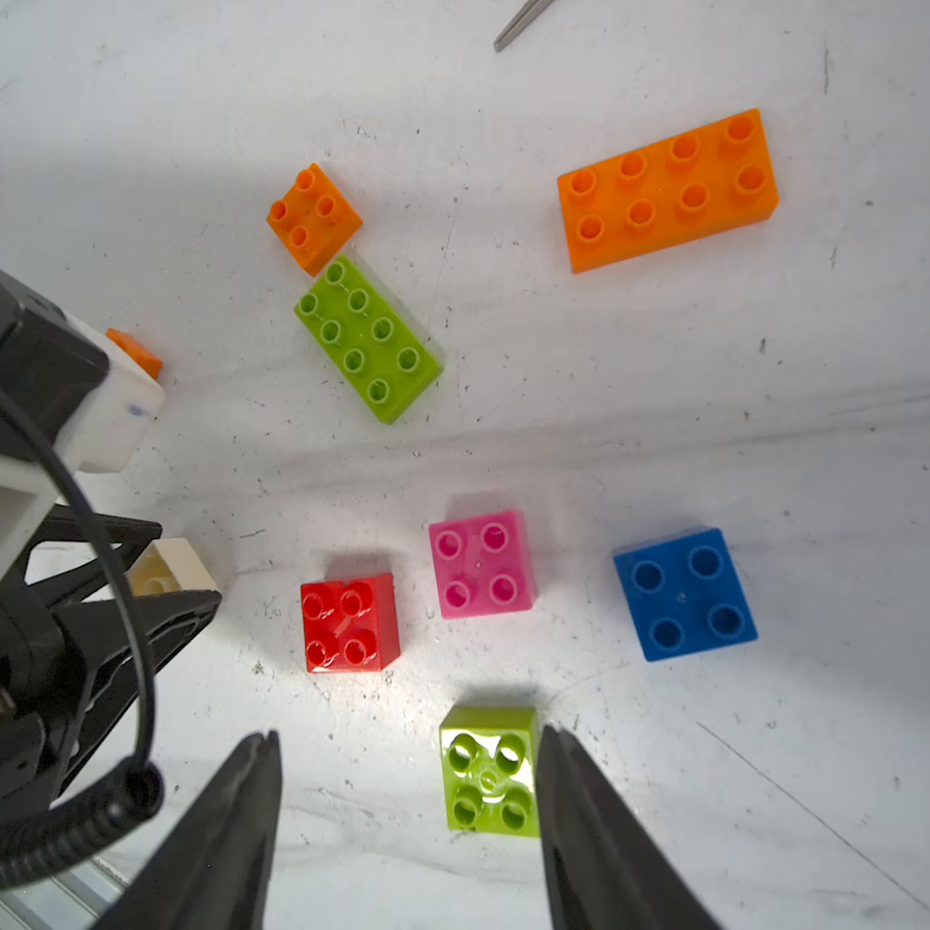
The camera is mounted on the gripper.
If you measured straight from the lime square seen at column 489, row 769 to the red brick seen at column 349, row 620 with a ruler, what would you get? Give it in cm. No need to be exact. -> About 7 cm.
Let me know whether the pink brick seen at column 483, row 561 exceeds 1 cm in width. -> Yep.
